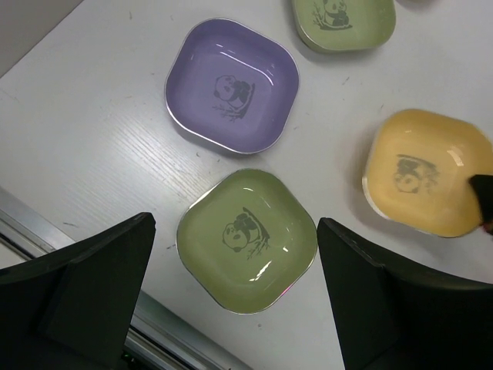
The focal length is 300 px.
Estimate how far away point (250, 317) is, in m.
0.365
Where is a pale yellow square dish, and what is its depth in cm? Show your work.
Location: (427, 153)
Edge pixels: (414, 227), (444, 116)
Apparent size = √((444 − 414)² + (227 − 116)²) = 115 px
Real size ≈ 14.4 cm
Depth = focal length × real size ÷ apparent size = 300 × 14.4 ÷ 115 = 37.6 cm
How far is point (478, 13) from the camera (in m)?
0.472
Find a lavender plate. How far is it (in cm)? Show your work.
Location: (233, 81)
Edge pixels: (176, 60), (289, 112)
Apparent size = √((289 − 176)² + (112 − 60)²) = 124 px
Real size ≈ 14.1 cm
Depth = focal length × real size ÷ apparent size = 300 × 14.1 ÷ 124 = 34.1 cm
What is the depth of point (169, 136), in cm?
35.8
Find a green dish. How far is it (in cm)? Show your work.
Location: (247, 235)
Edge pixels: (200, 283), (295, 198)
Apparent size = √((295 − 200)² + (283 − 198)²) = 127 px
Real size ≈ 14.4 cm
Depth = focal length × real size ÷ apparent size = 300 × 14.4 ÷ 127 = 34.0 cm
